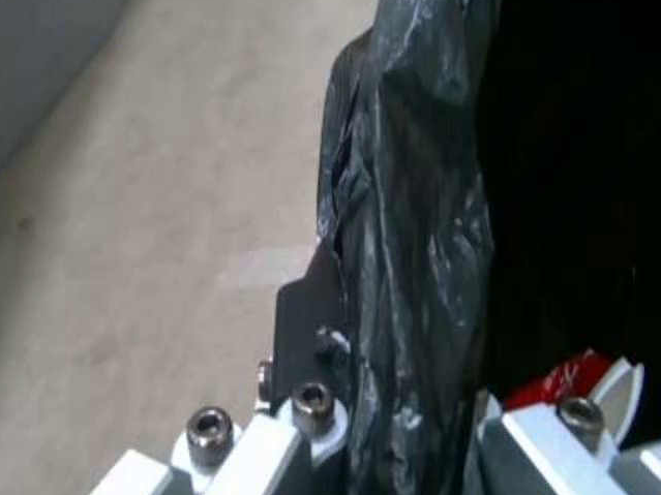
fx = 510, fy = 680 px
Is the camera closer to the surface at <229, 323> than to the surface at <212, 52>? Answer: yep
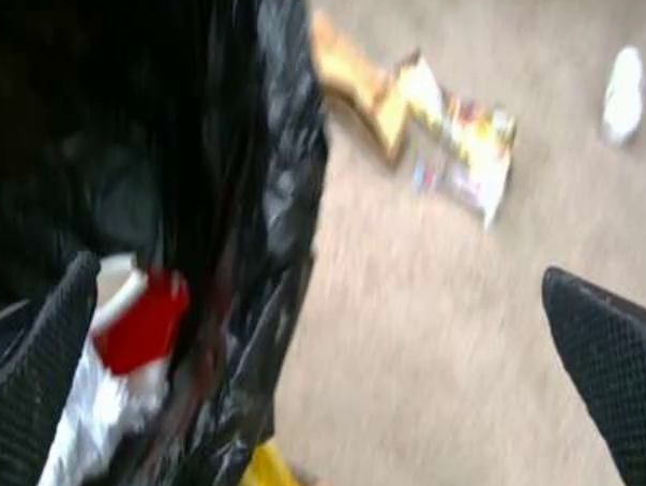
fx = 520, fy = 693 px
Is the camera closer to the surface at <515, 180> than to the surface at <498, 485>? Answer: nope
